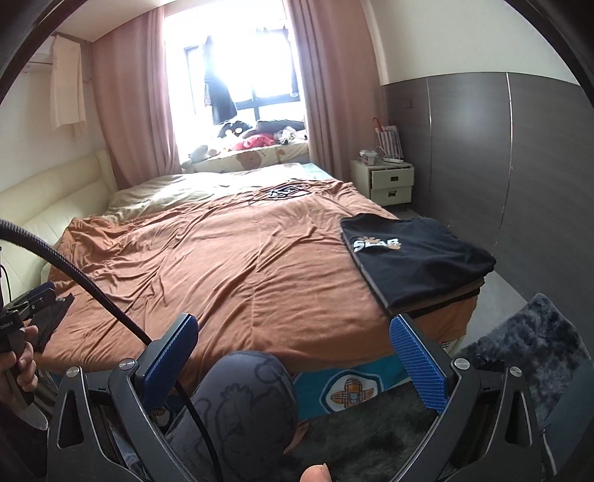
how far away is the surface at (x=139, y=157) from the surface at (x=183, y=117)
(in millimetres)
~517 millimetres
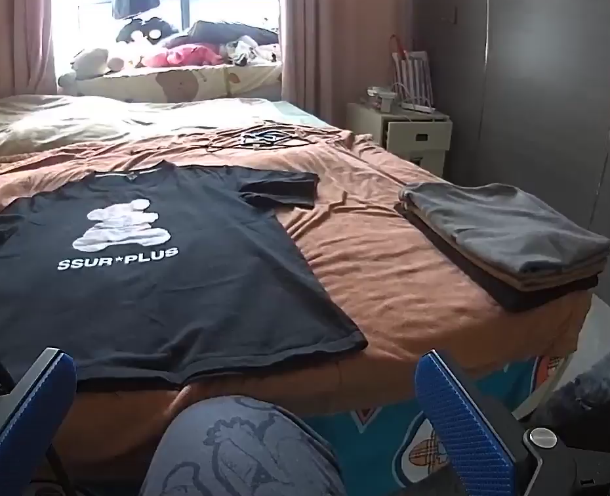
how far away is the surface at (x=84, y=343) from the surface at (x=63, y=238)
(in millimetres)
~309 millimetres
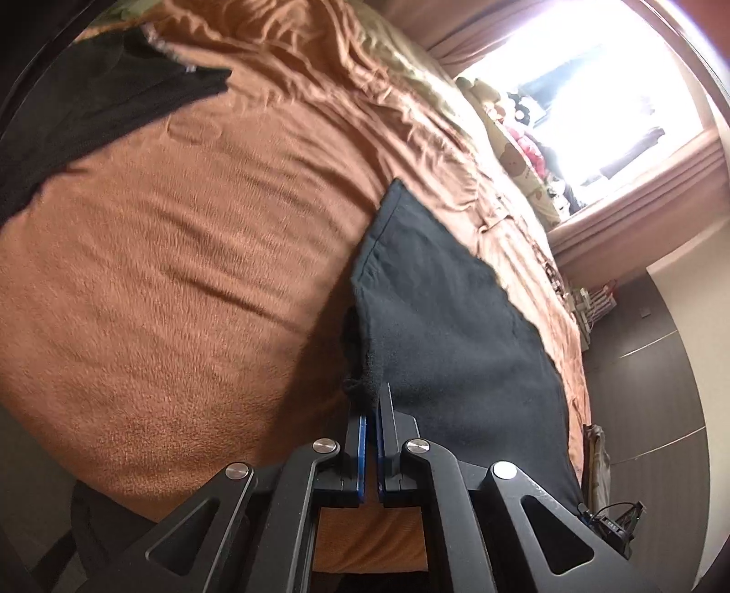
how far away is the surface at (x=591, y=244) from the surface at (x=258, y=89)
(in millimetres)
~2021 millimetres
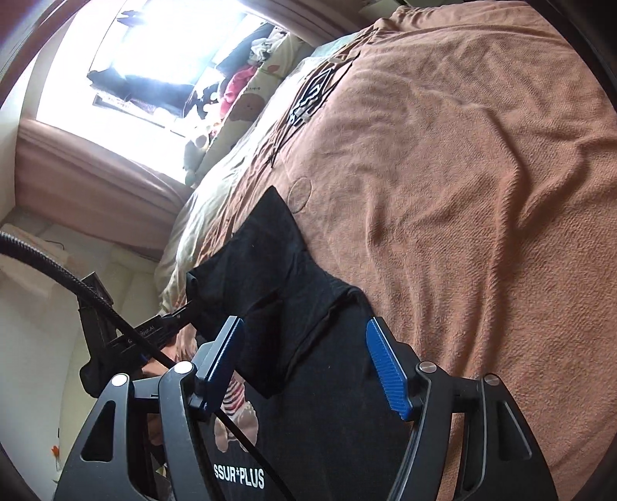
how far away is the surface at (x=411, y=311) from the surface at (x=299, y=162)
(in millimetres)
~268 millimetres
